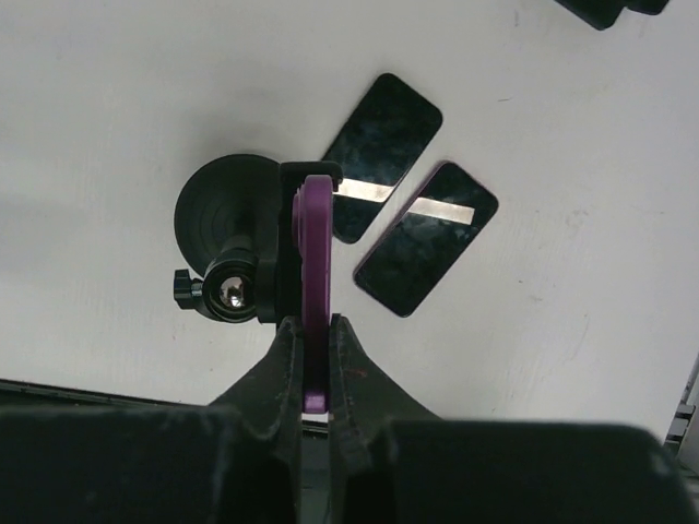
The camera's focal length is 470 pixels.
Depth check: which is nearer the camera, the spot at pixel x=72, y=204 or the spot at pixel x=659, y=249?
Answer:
The spot at pixel x=72, y=204.
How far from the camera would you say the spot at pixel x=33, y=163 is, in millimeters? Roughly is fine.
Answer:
400 millimeters.
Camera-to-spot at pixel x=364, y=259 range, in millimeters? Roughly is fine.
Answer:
452 millimeters.
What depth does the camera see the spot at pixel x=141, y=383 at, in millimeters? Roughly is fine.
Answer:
456 millimeters.
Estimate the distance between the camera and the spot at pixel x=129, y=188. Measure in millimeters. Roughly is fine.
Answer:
415 millimeters.
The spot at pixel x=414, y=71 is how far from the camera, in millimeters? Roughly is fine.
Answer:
423 millimeters.
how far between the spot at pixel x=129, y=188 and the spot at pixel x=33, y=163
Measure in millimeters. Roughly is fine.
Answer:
85 millimeters.
